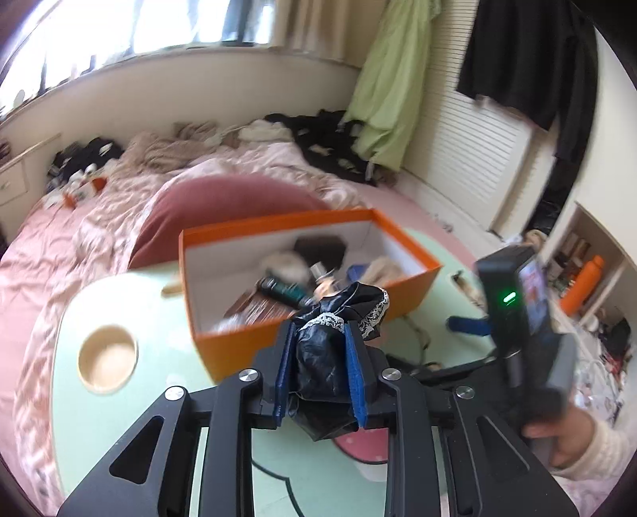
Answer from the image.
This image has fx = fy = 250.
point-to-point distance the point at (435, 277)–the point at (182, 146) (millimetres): 1030
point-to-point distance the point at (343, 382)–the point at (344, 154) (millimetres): 1249
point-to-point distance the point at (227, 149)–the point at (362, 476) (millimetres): 1175
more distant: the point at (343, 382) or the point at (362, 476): point at (362, 476)
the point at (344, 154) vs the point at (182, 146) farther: point at (344, 154)
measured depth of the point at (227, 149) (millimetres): 976
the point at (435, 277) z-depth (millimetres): 241
